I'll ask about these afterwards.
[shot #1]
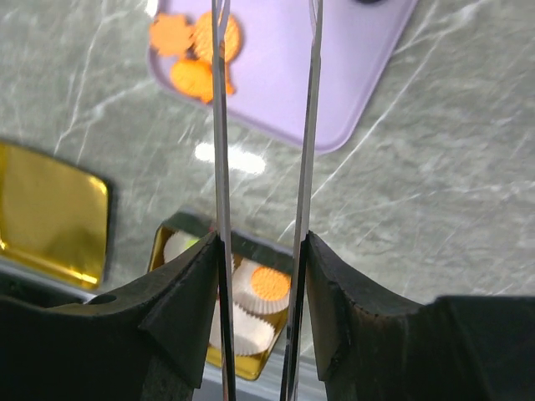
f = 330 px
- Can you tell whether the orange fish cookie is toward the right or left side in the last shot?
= left
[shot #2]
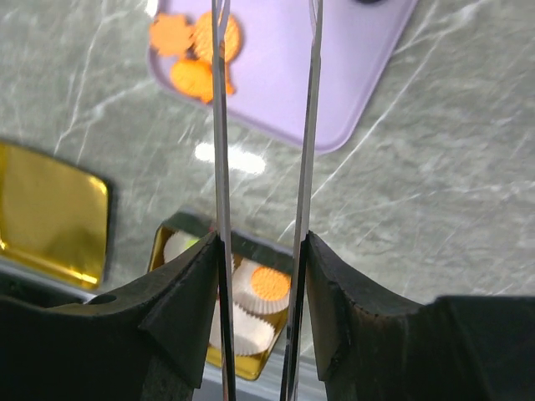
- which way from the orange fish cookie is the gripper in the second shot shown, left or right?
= right
